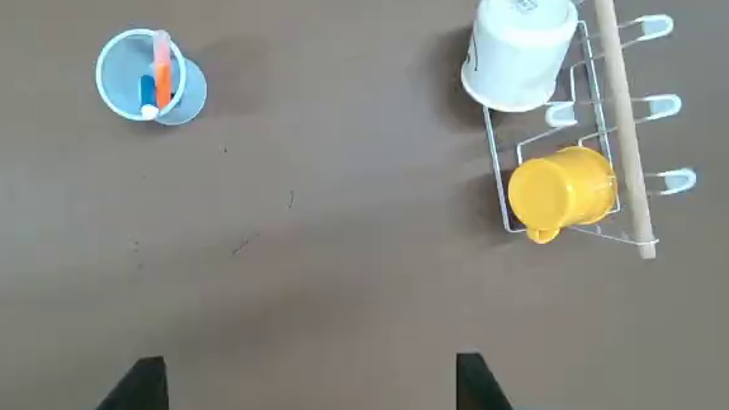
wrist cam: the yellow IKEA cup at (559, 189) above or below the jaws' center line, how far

up by 1.9 cm

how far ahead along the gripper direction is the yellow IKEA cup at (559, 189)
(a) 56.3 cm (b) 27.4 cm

b

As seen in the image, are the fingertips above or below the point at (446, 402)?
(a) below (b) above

b

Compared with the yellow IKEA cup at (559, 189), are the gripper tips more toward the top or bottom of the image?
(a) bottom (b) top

a

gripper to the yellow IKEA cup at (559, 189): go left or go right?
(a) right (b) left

a

